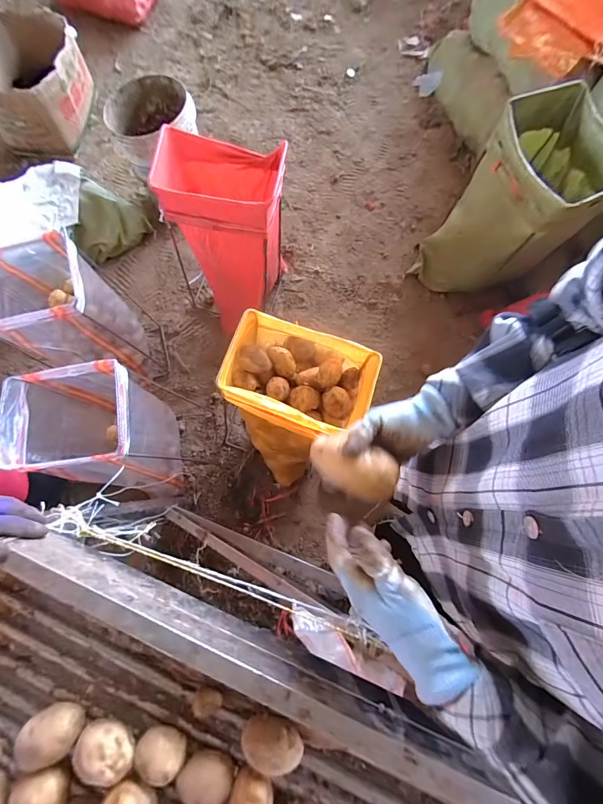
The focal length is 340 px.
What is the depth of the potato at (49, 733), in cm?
40.4
